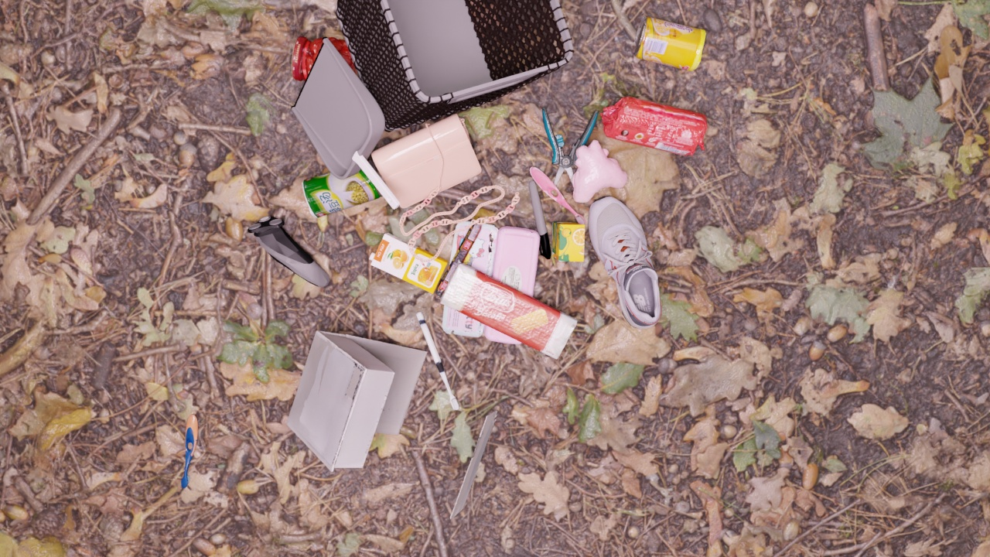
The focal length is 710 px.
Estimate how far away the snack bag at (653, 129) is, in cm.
116.9
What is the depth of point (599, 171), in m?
1.16
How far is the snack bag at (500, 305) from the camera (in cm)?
118.6
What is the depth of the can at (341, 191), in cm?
118.4
